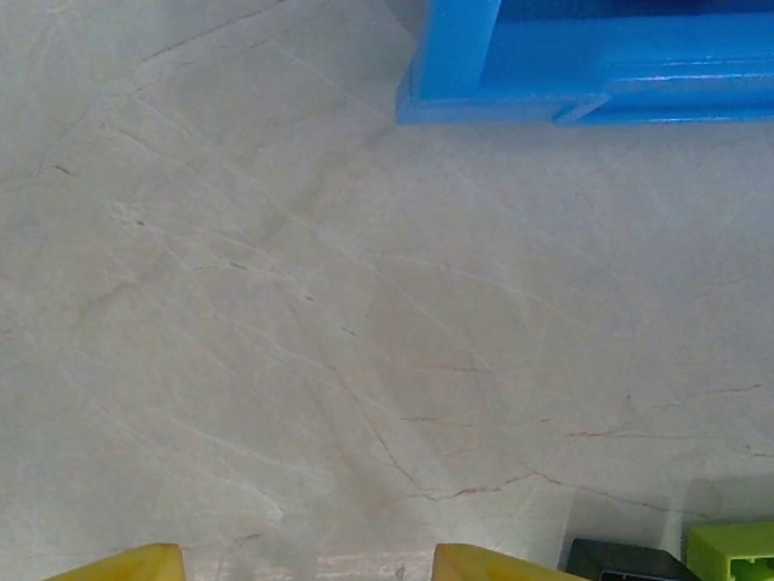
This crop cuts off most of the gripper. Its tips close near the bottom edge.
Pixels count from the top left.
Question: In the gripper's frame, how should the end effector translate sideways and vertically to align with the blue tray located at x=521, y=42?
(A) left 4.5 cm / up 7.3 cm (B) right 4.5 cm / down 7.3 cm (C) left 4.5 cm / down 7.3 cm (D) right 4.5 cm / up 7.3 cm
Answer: (D)

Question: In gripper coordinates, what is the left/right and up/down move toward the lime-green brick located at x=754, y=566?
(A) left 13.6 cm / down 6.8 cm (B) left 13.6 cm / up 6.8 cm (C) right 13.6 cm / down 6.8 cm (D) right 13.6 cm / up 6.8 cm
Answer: (C)

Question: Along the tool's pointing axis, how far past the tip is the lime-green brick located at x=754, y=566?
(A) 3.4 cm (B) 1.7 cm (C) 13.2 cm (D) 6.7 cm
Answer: (D)

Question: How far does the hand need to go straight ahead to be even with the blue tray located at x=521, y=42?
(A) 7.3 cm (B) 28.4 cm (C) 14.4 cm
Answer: (A)

